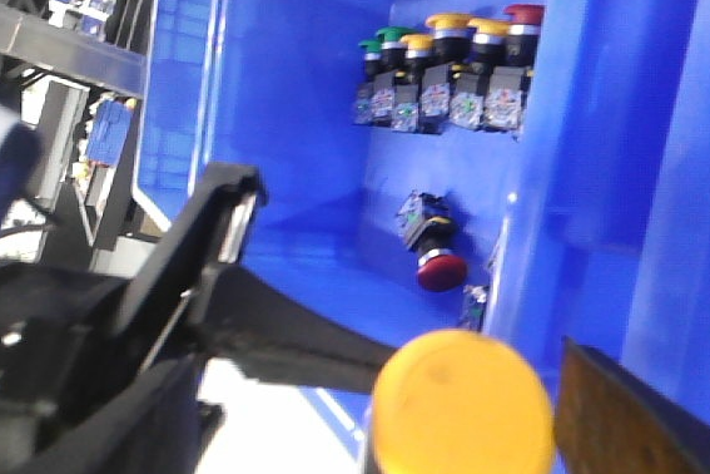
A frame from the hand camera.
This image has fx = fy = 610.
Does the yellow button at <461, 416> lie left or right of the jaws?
right

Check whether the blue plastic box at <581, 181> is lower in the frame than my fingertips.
no

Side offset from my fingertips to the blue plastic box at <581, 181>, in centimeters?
6.6 right

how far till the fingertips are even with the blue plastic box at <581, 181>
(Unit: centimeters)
8.6

